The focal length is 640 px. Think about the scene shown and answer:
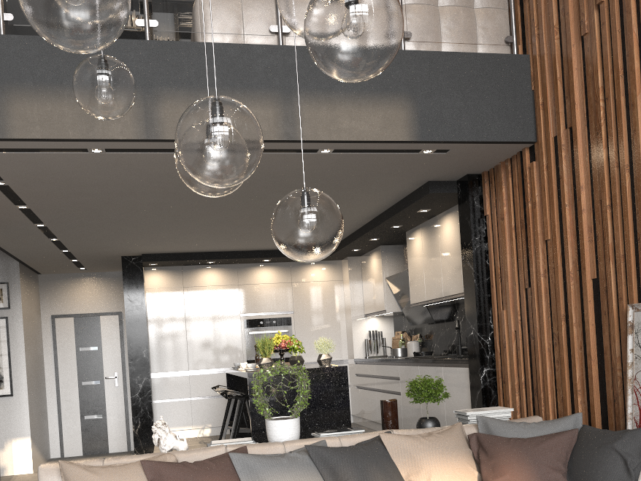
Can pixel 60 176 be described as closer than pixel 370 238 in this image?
Yes

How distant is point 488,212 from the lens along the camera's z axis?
524cm

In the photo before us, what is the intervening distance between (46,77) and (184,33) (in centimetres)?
500

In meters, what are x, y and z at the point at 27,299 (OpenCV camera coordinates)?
(-3.82, 0.76, 8.25)

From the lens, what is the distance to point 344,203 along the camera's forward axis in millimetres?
6057

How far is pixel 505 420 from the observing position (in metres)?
4.04

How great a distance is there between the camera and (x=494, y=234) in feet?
16.9

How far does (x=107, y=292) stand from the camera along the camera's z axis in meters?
9.32

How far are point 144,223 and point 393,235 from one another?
9.07ft

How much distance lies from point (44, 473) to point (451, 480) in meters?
2.11

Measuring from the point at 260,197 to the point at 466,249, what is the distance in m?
1.78

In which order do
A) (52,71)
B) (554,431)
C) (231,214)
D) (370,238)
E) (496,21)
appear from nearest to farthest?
(554,431)
(52,71)
(496,21)
(231,214)
(370,238)

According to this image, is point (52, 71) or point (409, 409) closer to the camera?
point (52, 71)

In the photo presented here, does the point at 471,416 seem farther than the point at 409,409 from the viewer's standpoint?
No

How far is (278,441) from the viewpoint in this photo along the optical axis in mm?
3499

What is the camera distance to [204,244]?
7713 mm

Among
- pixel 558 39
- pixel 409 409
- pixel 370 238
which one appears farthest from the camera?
pixel 370 238

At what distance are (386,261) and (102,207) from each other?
3.67 meters

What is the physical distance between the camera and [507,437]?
349cm

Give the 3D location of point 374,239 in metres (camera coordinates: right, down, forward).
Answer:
(0.62, 0.00, 7.54)

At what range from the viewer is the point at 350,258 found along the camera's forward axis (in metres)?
8.82

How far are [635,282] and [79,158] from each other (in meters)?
3.46

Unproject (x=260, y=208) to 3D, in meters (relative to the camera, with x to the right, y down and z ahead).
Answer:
(-0.55, -0.29, 6.02)
